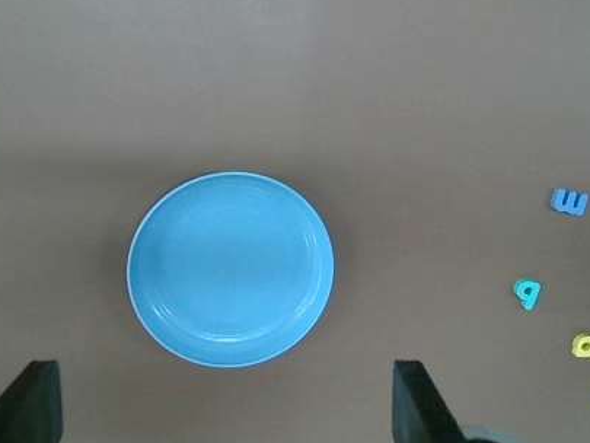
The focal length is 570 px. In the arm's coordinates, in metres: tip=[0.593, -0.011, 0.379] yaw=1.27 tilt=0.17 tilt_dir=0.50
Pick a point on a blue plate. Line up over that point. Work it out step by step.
Blue plate: at (232, 267)
Going straight down, the gripper lands at: (204, 144)
Error right in the image ≈ 0.022 m
Error up in the image ≈ -0.122 m
Image right, in the arm's axes = (cos(yaw), sin(yaw)) = (cos(1.27), sin(1.27)) = (0.296, 0.955)
Image up, in the arm's axes = (-sin(yaw), cos(yaw)) = (-0.955, 0.296)
Move = error right × image right + error up × image up = 0.022 × (0.296, 0.955) + (-0.122) × (-0.955, 0.296) = (0.123, -0.015) m
New position = tip + move = (0.593, -0.011) + (0.123, -0.015) = (0.716, -0.026) m
Length of the move = √(0.123² + (-0.015)²) = 0.124 m
Already lined up (within 0.02 m)? 0.124 ≥ 0.02, so no
